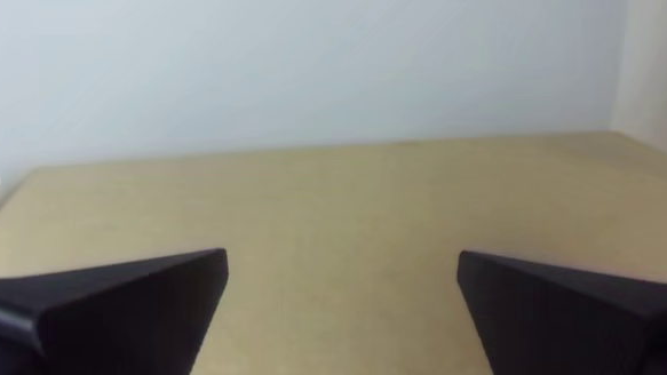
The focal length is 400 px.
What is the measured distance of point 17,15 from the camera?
52.0 cm

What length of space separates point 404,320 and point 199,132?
59.3cm

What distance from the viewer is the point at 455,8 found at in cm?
74.3

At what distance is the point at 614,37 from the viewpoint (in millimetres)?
893

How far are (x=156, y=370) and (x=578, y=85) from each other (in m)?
1.166

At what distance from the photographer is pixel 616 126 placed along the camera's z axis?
1046mm

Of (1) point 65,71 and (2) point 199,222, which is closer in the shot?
(2) point 199,222

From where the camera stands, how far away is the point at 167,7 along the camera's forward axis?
1.987ft

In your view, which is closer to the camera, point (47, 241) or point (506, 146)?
point (47, 241)

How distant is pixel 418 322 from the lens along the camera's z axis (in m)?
0.258

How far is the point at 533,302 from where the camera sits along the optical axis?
2.80 inches

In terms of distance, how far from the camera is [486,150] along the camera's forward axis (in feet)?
1.883

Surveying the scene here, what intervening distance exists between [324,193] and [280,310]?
187 mm

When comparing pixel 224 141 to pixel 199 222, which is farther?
pixel 224 141

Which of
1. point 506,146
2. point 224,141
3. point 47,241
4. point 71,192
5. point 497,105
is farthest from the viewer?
point 497,105

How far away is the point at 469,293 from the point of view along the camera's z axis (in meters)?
0.101

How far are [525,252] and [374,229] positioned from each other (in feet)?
0.481

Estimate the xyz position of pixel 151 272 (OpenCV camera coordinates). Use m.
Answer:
(-0.036, 0.017, 0.071)

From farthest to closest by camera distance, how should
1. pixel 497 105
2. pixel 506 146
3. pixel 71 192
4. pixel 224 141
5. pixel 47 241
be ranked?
1. pixel 497 105
2. pixel 224 141
3. pixel 506 146
4. pixel 71 192
5. pixel 47 241

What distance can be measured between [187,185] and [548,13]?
0.898 metres

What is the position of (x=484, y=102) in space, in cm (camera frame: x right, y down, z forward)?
(35.5, -19.7, 86.5)

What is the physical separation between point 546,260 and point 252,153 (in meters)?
0.388

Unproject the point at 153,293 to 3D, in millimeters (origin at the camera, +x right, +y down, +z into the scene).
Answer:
(-35, 21, 70)
